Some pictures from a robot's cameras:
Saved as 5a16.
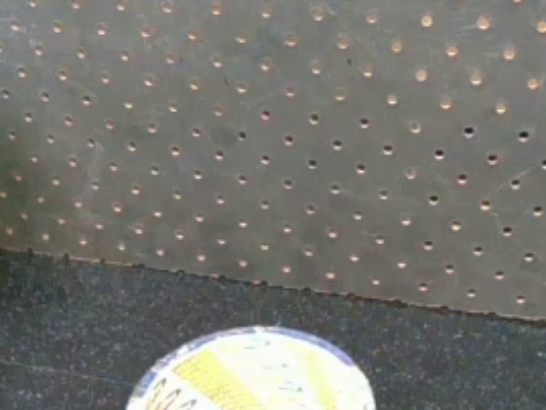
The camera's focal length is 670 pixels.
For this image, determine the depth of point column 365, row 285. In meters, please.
0.375
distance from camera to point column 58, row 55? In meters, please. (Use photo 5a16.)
0.368
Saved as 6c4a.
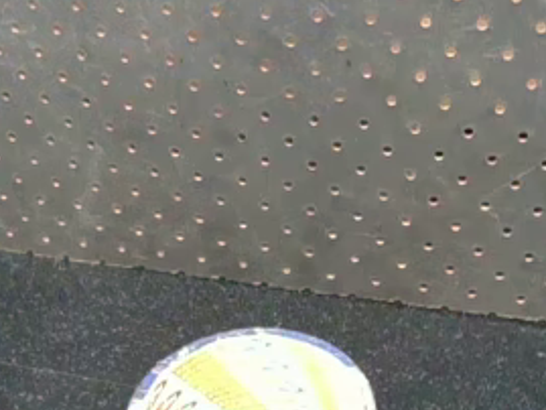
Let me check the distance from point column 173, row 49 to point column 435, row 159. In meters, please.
0.146
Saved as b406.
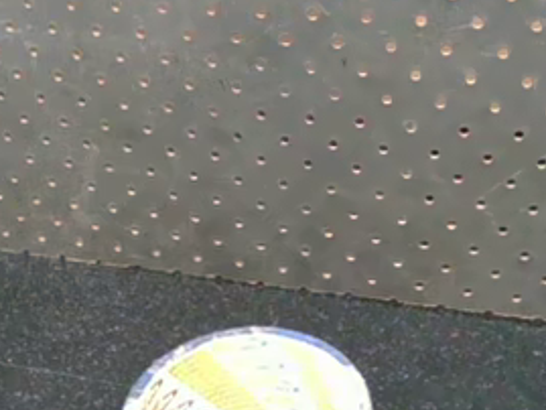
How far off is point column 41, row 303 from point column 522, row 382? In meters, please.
0.263
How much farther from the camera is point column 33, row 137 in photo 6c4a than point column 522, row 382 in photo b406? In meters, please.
0.076
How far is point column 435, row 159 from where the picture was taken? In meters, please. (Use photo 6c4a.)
0.335
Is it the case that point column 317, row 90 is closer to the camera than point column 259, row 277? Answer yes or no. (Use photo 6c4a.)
Yes
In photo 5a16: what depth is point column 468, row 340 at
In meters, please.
0.345
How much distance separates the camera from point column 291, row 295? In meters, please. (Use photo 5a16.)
0.383
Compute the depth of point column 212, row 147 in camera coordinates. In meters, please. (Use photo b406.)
0.365
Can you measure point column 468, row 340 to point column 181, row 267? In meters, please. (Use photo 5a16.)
0.171
